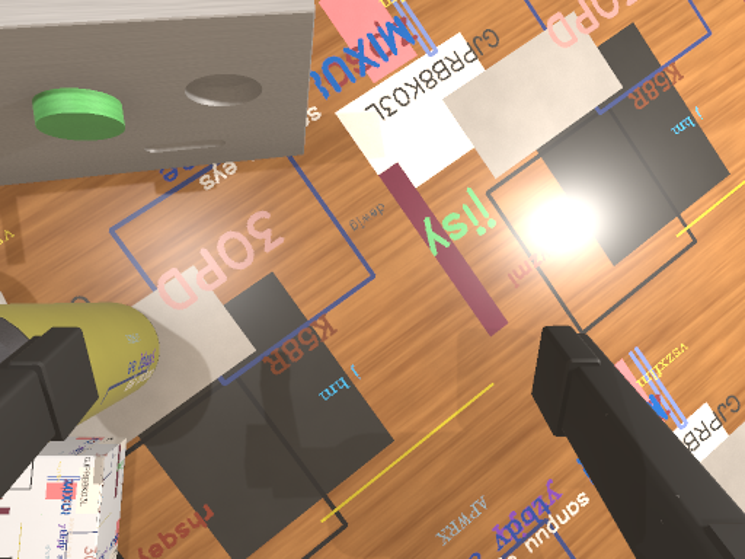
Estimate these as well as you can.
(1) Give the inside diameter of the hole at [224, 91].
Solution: About 2.9 centimetres.
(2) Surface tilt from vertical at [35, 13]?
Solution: About 90 degrees.
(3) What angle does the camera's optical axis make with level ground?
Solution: About 80 degrees.
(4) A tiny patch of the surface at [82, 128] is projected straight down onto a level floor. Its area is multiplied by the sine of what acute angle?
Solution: About 0 degrees.
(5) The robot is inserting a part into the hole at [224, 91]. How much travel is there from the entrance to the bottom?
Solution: About 0.8 centimetres.
